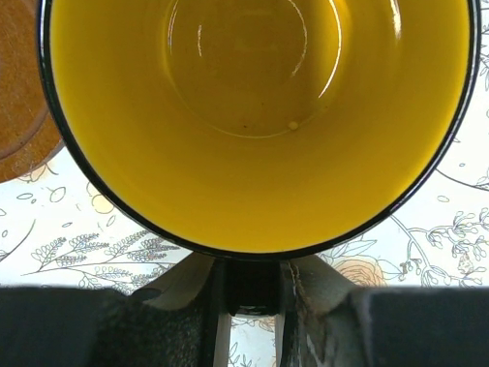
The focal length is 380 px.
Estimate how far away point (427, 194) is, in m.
0.194
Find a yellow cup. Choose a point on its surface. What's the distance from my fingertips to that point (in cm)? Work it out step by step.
Where the fingertips would meet: pixel (254, 225), depth ~ 14.9 cm
Yellow cup: pixel (258, 95), depth ~ 15.3 cm
Forward = object depth - fingertip depth = 15.3 - 14.9 = 0.4 cm
Right of the fingertips ~ 0.1 cm
Down from the fingertips ~ -5.2 cm
Total distance = sqrt(forward**2 + right**2 + down**2) = sqrt(0.4**2 + 0.1**2 + (-5.2)**2) = 5.2 cm
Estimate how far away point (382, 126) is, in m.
0.100
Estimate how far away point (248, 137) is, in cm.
15.1
